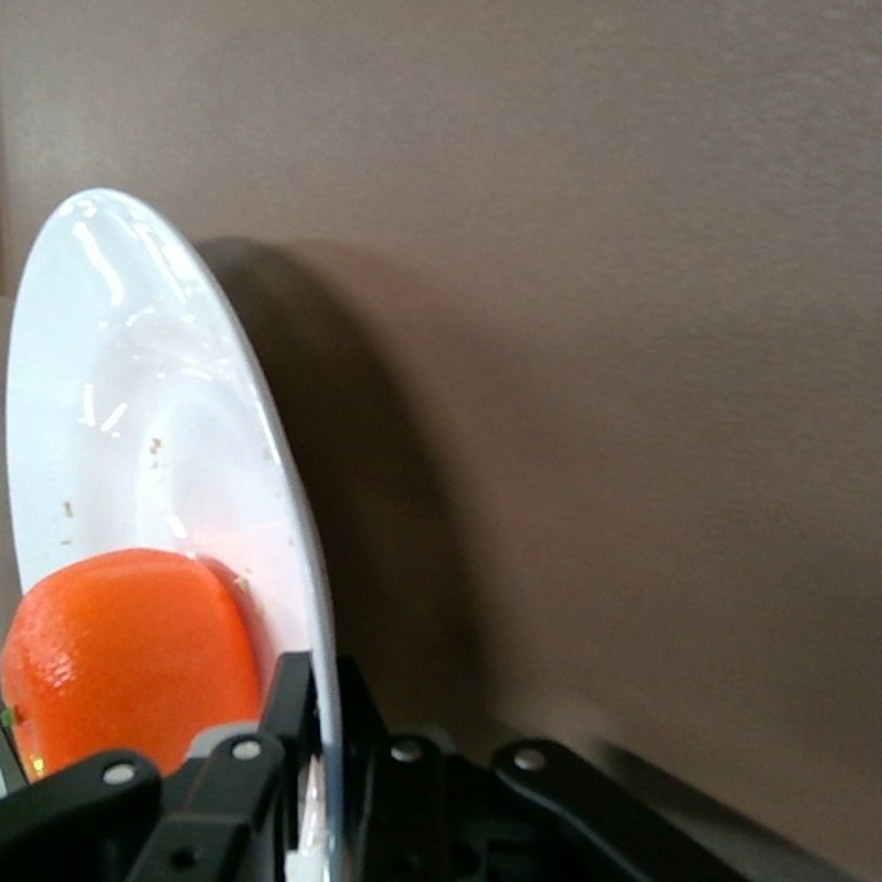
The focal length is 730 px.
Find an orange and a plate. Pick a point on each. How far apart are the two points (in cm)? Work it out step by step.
Orange: at (130, 648), depth ≈ 18.3 cm
Plate: at (145, 441), depth ≈ 24.7 cm
Offset in the image plane ≈ 5.5 cm
Depth offset = 24.7 - 18.3 = 6.4 cm
Straight-line distance = √(offset in the image plane² + depth offset²) = √(5.5² + 6.4²) = 8.4 cm
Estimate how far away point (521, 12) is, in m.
0.12
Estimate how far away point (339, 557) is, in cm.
17.9
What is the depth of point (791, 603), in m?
0.10
